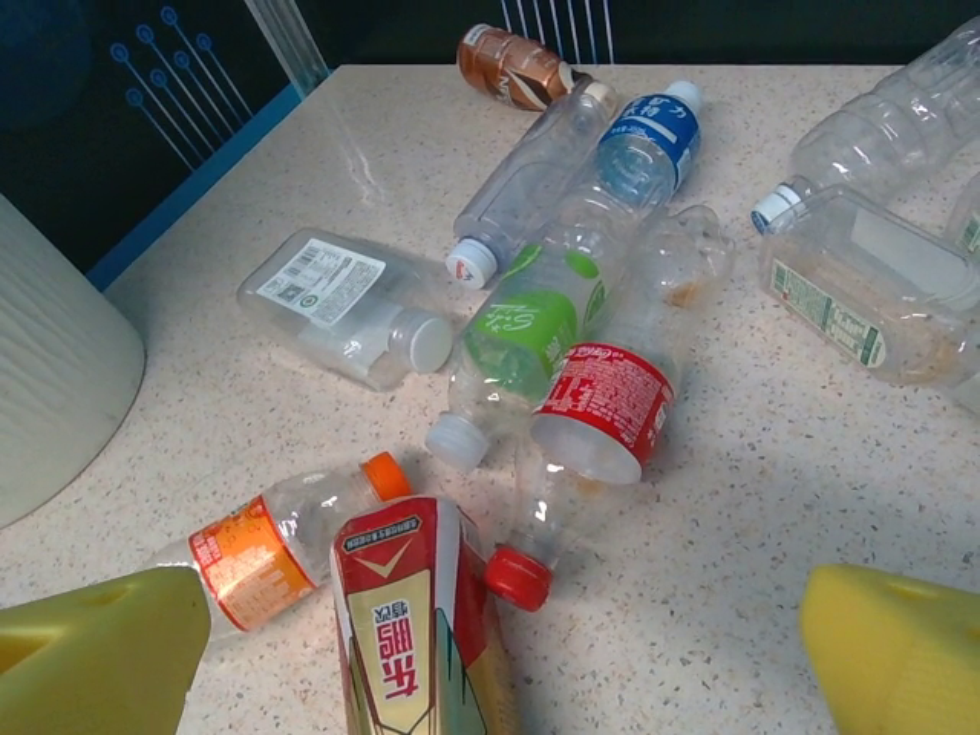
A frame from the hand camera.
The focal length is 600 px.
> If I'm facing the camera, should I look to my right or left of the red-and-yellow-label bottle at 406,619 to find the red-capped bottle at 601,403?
left
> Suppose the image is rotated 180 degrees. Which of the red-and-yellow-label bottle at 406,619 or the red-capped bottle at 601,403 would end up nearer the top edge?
the red-and-yellow-label bottle
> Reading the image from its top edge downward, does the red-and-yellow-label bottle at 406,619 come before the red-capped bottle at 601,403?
no
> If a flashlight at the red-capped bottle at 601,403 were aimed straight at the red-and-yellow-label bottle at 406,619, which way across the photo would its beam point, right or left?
left
